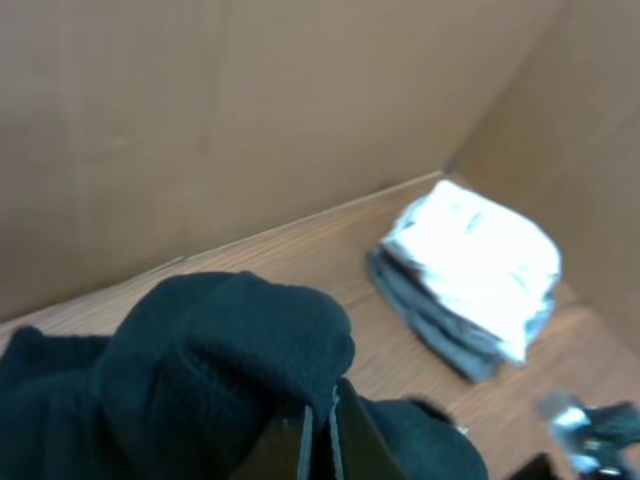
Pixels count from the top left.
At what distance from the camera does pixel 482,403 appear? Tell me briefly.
65.5cm.

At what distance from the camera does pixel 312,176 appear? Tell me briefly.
68.7cm.

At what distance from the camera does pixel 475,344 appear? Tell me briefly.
64.8cm.

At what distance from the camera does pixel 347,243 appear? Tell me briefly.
76.6cm.

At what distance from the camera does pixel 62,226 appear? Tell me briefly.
44.6cm.

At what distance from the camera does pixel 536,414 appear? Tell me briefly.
67.6cm.

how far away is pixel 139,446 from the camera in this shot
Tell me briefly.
12.5cm or so.

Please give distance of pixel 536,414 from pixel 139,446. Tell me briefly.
Close to 71.2cm.

